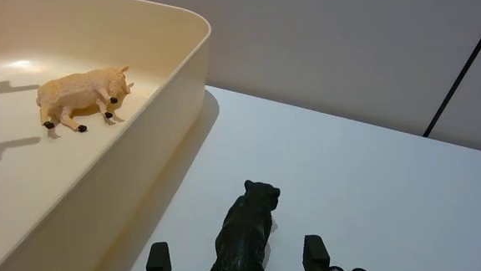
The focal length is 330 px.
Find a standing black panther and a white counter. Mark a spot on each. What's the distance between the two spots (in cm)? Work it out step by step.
Standing black panther: pixel (244, 242), depth: about 15.9 cm
White counter: pixel (380, 180), depth: about 26.9 cm
Difference in the image plane: about 12.1 cm
Depth difference = 26.9 - 15.9 = 11.0 cm
Straight-line distance = sqrt(difference in the image plane^2 + depth difference^2) = sqrt(12.1^2 + 11.0^2) = 16.4 cm
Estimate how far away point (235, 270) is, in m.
0.147
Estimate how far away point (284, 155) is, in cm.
28.0
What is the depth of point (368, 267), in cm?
21.3
